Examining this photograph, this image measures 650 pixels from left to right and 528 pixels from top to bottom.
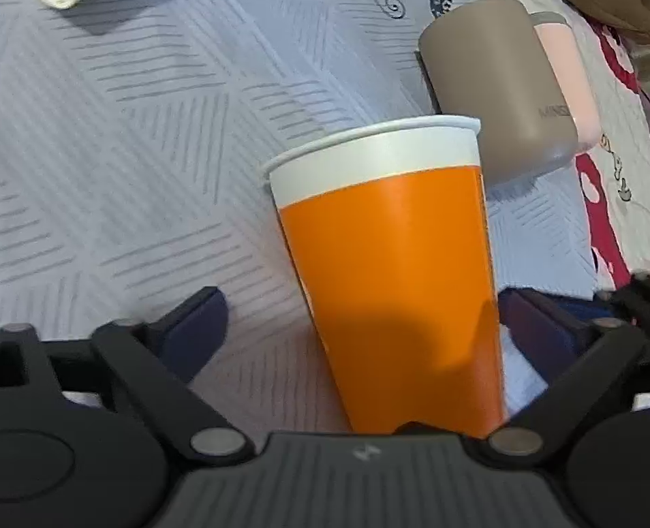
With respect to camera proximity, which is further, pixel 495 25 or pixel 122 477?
pixel 495 25

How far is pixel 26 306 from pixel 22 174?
0.127 feet

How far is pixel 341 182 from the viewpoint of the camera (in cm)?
13.0

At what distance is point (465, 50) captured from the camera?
0.209m

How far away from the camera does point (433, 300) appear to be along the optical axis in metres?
0.131

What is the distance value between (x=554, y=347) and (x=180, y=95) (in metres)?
0.150

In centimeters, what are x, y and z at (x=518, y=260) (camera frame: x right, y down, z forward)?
(11.5, 0.1, 24.5)

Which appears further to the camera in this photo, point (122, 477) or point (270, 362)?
point (270, 362)

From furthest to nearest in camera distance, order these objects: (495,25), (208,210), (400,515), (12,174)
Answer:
(495,25)
(208,210)
(12,174)
(400,515)

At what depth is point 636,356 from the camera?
0.246 ft

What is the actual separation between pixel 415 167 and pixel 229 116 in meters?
0.078

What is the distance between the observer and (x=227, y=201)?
0.498ft

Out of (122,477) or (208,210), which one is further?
(208,210)

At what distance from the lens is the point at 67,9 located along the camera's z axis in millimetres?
124

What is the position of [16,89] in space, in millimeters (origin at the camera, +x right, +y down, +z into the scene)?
(-101, -50, 108)

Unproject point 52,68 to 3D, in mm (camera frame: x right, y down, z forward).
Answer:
(-95, -61, 118)

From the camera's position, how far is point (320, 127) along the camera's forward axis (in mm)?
190

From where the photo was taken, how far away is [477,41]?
0.671ft

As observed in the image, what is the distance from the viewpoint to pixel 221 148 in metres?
0.155

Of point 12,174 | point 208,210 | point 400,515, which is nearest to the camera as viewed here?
point 400,515

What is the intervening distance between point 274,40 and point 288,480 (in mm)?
186

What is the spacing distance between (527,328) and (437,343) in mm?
28

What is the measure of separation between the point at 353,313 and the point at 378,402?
0.033m
